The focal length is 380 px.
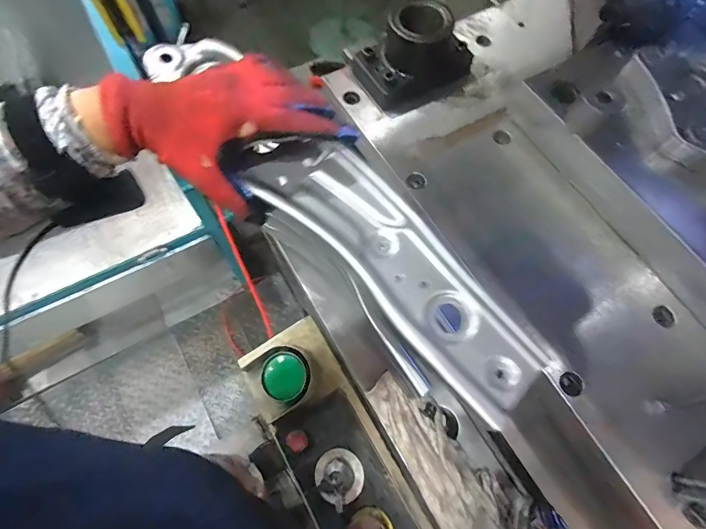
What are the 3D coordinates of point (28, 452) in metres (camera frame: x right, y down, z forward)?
(-0.152, 0.088, 0.180)

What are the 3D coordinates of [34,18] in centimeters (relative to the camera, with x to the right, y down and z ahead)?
(-83.5, -64.8, 99.3)

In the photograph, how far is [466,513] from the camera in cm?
48.9

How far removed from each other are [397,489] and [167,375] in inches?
45.12

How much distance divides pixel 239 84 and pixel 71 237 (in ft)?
3.156

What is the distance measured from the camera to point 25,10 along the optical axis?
966 millimetres

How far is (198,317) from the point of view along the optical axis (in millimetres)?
1501

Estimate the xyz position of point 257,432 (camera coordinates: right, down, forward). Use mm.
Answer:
(-314, 554, 1269)

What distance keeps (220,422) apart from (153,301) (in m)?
0.542

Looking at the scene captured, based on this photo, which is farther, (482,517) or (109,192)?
(482,517)

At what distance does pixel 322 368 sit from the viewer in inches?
23.50

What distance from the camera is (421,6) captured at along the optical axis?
16.39 inches

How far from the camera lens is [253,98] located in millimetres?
297

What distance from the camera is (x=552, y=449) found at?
1.658 ft

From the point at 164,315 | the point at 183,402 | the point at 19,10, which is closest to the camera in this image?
the point at 19,10

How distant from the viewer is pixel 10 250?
0.984m

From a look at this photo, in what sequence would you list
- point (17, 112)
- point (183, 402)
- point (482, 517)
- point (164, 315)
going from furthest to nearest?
point (164, 315), point (183, 402), point (482, 517), point (17, 112)

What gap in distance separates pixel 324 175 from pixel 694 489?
0.387 m

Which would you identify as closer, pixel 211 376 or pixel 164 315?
pixel 211 376

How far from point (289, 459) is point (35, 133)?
0.491m

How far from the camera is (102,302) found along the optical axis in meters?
1.053
